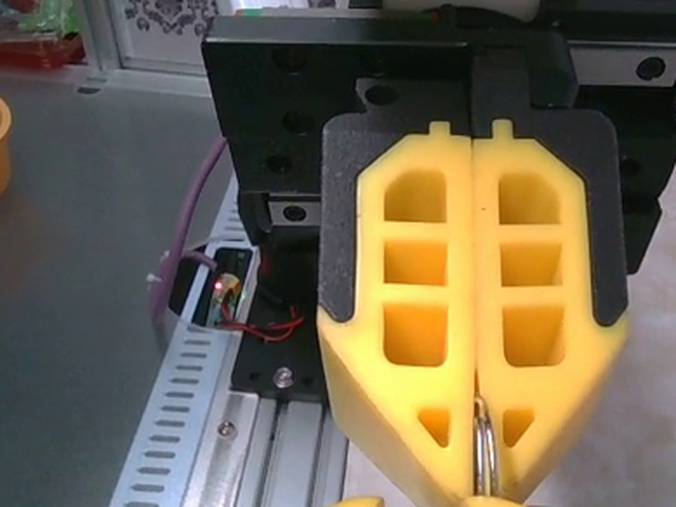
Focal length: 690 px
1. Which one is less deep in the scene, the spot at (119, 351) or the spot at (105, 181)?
the spot at (119, 351)
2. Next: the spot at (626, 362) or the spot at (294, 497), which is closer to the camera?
the spot at (294, 497)
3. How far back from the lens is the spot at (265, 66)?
approx. 5.3 inches
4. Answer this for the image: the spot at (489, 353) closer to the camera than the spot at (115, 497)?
yep
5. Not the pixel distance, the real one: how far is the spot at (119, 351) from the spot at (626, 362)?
approx. 14.0 inches
